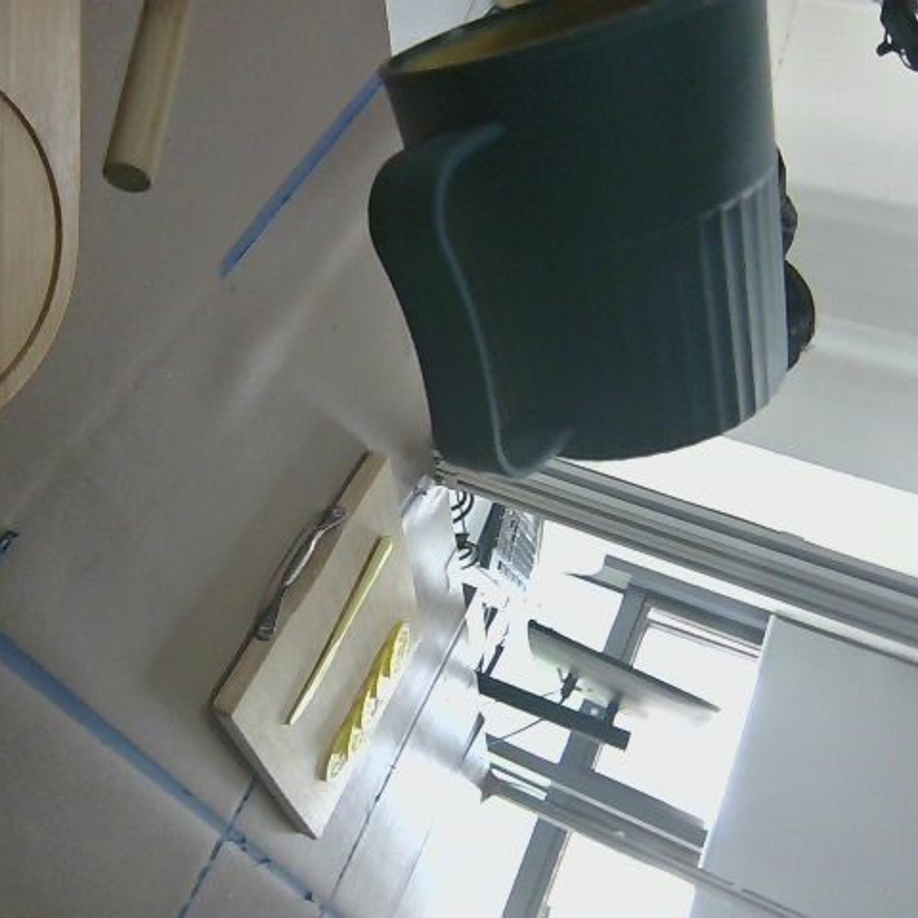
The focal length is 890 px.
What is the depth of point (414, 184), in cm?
16.8
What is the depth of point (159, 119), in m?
0.177
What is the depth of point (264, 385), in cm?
52.7
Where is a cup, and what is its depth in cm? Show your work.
Position in the image: (576, 234)
Edge pixels: (375, 248), (779, 221)
Size in pixels = √((779 - 375)² + (248 - 221)²) = 405 px
True size ≈ 8.8 cm
Distance = focal length × true size / size in pixels = 890 × 8.8 / 405 = 19.3 cm
